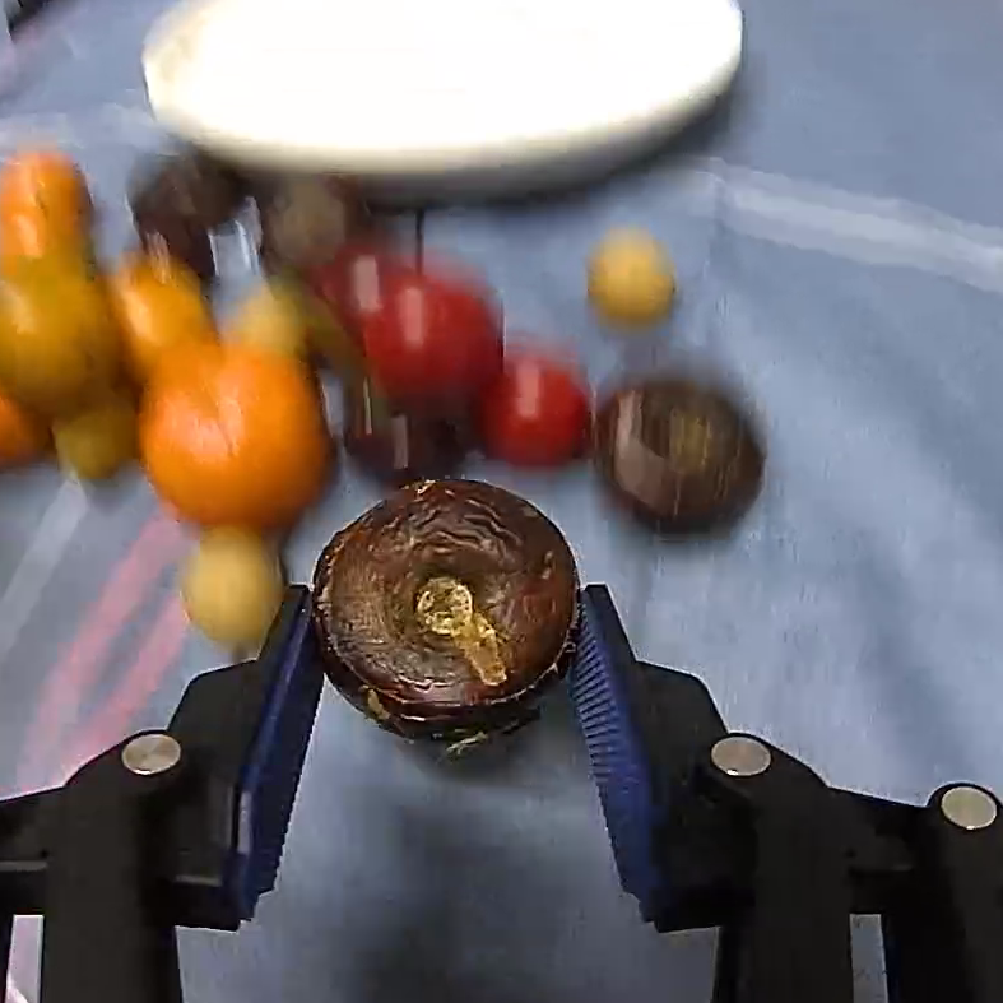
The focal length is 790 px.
[INFO] measured depth of the red tomato at (541, 407): 17.6cm.
[INFO] the orange at (236, 446) depth from viewpoint: 16.7cm.
[INFO] estimated width of the red tomato at (541, 407): 2.5cm.
[INFO] object width the orange at (236, 446): 4.4cm.
[INFO] the small yellow fruit at (632, 286)_width: 2.5cm.
[INFO] far object the small yellow fruit at (632, 286) vs the white dish: The white dish.
